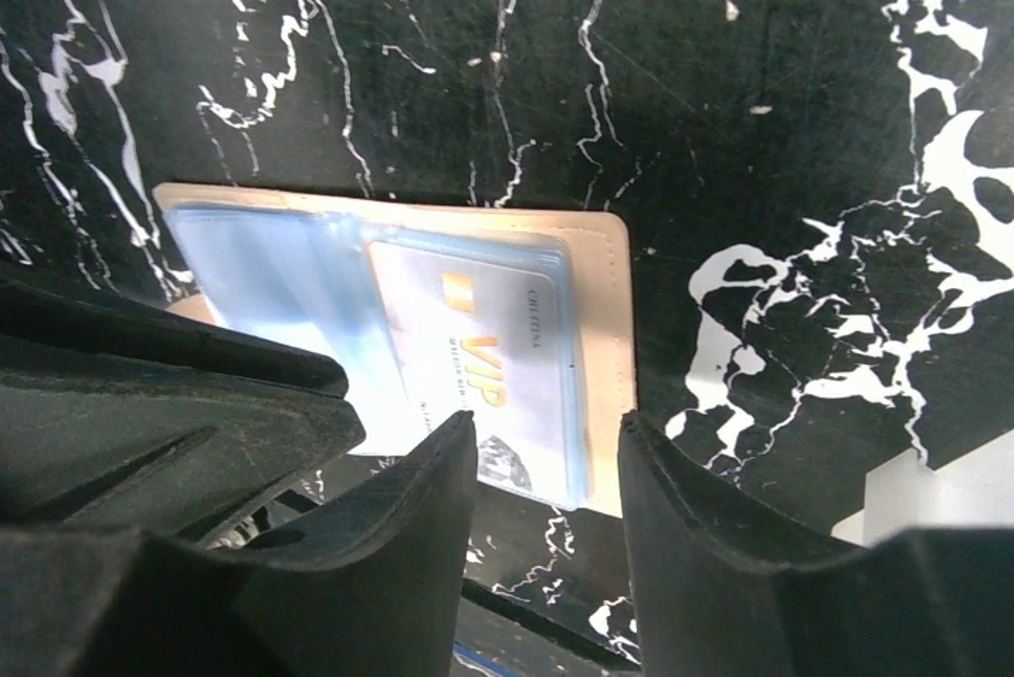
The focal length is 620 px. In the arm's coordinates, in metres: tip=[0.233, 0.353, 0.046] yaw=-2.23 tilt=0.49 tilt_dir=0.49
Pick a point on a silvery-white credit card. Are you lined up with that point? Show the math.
Silvery-white credit card: pixel (474, 297)
Spot straight below the gripper: (581, 366)
Offset right in the image ~ -0.031 m
Offset up in the image ~ 0.014 m
Image right, in the arm's axes = (cos(yaw), sin(yaw)) = (cos(-2.23), sin(-2.23)) = (-0.612, -0.790)
Image up, in the arm's axes = (-sin(yaw), cos(yaw)) = (0.790, -0.612)
Move = offset right * image right + offset up * image up = -0.031 * (-0.612, -0.790) + 0.014 * (0.790, -0.612) = (0.030, 0.016) m
New position = tip + move = (0.233, 0.353) + (0.030, 0.016) = (0.263, 0.369) m
Distance to move = sqrt(0.030**2 + 0.016**2) = 0.034 m
Lined up (within 0.02 m)? 0.034 >= 0.02, so no
